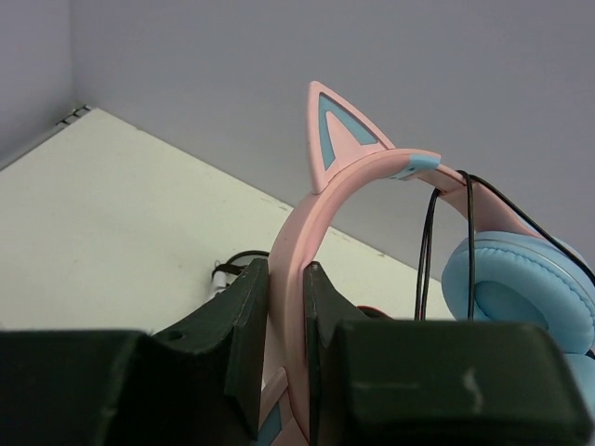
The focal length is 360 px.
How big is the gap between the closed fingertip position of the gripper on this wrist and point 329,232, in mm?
601

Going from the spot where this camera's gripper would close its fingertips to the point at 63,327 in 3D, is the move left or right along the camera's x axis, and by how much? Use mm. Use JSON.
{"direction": "left", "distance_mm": 289}

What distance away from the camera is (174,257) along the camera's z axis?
1.868 feet

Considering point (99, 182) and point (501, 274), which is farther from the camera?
point (99, 182)

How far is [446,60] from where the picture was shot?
505 millimetres

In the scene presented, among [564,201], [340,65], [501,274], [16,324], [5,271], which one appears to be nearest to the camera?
[501,274]

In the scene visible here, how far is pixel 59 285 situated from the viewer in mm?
474

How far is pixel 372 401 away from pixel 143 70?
72.3 cm

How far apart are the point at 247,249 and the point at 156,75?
343 mm

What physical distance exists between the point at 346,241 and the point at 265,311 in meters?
0.638

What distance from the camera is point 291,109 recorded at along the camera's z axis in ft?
2.001

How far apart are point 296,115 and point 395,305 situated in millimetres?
397

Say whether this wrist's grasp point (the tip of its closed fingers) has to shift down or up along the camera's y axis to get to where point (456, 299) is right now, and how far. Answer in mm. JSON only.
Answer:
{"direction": "down", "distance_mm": 29}

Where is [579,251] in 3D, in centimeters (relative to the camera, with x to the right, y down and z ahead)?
(50.7, 4.3, 65.1)

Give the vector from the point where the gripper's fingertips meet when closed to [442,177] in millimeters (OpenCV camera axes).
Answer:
(84, -44, 51)

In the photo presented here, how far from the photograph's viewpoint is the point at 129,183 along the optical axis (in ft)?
2.040

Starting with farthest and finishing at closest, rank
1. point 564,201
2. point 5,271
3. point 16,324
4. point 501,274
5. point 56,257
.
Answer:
point 564,201 > point 56,257 > point 5,271 > point 16,324 > point 501,274

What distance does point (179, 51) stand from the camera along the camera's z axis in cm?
59.2

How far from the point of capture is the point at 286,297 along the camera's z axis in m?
0.127

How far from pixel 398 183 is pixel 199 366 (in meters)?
0.641

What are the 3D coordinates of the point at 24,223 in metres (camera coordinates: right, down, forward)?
(-0.388, -0.006, 0.506)

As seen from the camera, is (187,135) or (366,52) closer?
(366,52)

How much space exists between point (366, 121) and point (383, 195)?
0.522 m

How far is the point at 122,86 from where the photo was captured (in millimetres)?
660

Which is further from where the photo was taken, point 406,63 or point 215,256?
point 215,256

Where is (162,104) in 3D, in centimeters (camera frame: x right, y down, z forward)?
(-25.4, -22.7, 66.5)

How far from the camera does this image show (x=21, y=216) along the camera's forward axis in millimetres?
510
